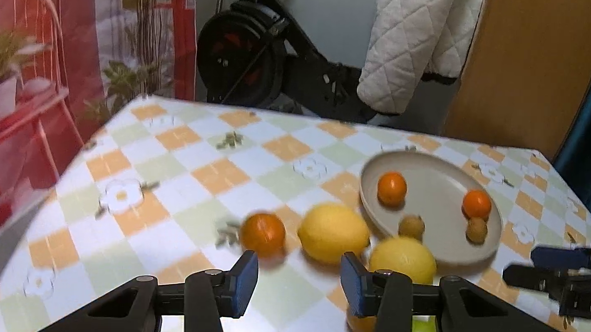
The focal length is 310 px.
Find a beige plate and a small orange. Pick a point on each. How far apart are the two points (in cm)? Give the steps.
Beige plate: at (437, 185), depth: about 40.0 cm
Small orange: at (391, 183), depth: about 34.4 cm
Difference in the image plane: about 8.7 cm
Depth difference = 40.0 - 34.4 = 5.6 cm
Distance = sqrt(difference in the image plane^2 + depth difference^2) = sqrt(8.7^2 + 5.6^2) = 10.3 cm
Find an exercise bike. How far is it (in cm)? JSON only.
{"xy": [245, 63], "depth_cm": 121.4}
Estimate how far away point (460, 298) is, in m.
0.080
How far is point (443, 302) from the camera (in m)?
0.085
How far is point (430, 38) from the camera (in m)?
0.711
